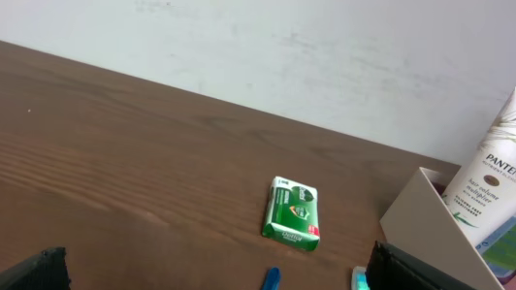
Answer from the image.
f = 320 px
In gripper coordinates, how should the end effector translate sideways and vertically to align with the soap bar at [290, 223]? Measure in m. Right 0.083m; down 0.143m.
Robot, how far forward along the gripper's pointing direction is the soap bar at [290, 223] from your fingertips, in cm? 19.3cm.
